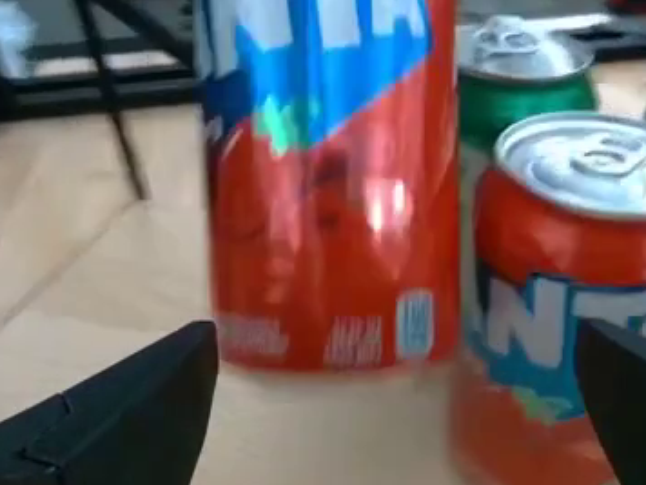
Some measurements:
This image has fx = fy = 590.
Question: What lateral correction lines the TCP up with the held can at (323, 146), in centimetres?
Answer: 1.6 cm to the left

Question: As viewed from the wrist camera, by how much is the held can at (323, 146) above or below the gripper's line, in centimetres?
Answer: 2.9 cm up

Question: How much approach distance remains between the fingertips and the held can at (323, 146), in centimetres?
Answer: 3.6 cm

